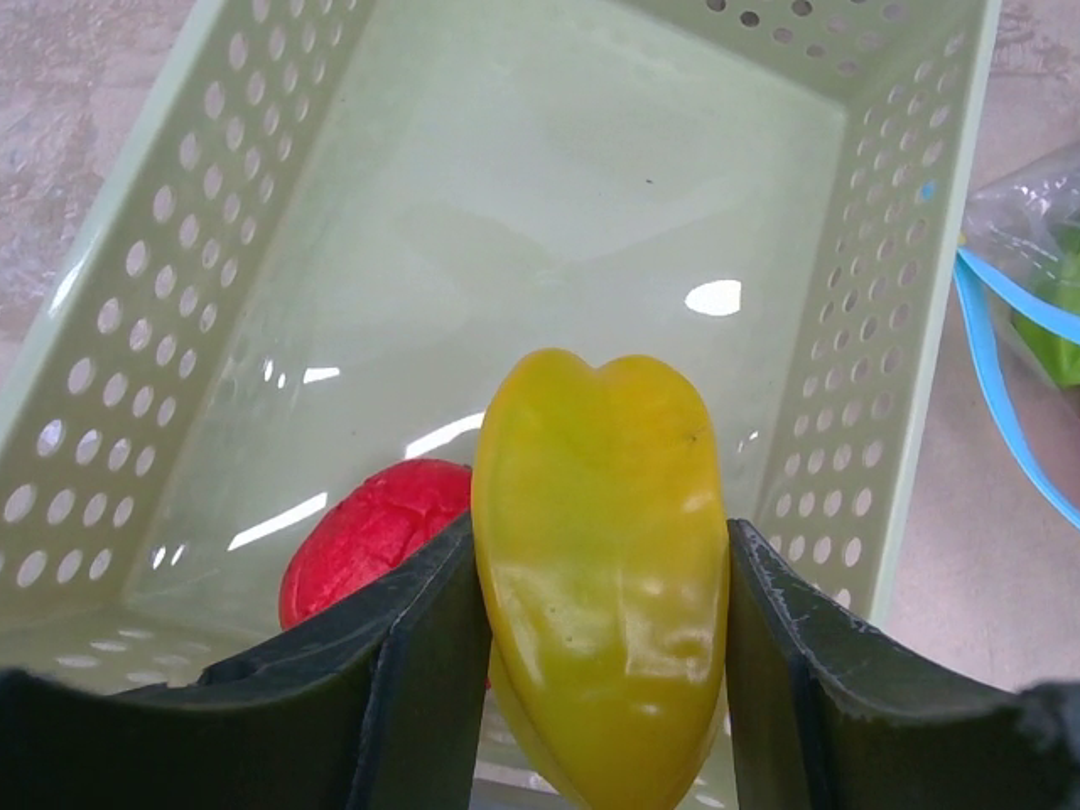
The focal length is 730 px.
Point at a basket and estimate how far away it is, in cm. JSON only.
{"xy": [432, 186], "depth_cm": 26.0}
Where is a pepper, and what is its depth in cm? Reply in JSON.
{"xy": [596, 507], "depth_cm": 12.7}
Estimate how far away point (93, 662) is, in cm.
16.6
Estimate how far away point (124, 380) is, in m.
0.180
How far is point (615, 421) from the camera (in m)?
0.139
